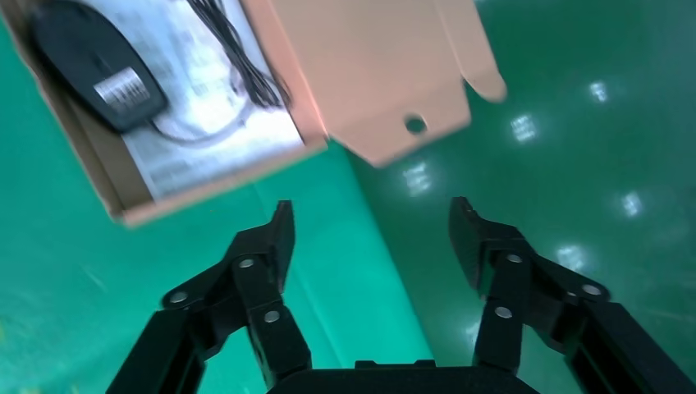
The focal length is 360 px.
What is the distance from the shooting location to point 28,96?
0.273 meters

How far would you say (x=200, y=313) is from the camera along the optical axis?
0.095 metres

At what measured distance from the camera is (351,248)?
13.91 inches

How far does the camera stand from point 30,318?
0.868 feet

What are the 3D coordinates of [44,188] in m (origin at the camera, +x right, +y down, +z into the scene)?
(-0.235, -0.010, 0.272)

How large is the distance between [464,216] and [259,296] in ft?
0.279

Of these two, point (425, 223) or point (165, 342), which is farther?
point (425, 223)

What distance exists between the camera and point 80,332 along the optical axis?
0.907 ft

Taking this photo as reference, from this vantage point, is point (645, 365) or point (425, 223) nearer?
point (645, 365)

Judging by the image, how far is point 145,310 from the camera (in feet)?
0.965

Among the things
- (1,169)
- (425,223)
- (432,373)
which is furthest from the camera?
(425,223)

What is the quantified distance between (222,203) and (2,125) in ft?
0.545

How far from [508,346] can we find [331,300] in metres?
0.277

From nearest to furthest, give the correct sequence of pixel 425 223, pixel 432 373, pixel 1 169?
pixel 432 373, pixel 1 169, pixel 425 223

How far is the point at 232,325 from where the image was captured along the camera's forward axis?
0.362 feet

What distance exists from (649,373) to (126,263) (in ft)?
1.081

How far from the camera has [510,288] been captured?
0.099 metres

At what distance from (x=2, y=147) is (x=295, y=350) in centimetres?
31.7

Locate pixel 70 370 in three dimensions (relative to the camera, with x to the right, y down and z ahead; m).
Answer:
(-0.215, 0.130, 0.272)

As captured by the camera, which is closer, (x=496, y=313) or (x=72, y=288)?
(x=496, y=313)

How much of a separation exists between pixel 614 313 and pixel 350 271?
0.893 feet

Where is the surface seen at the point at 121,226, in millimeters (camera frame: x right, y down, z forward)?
(-188, 21, 292)

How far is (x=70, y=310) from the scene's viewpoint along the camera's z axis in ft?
0.903
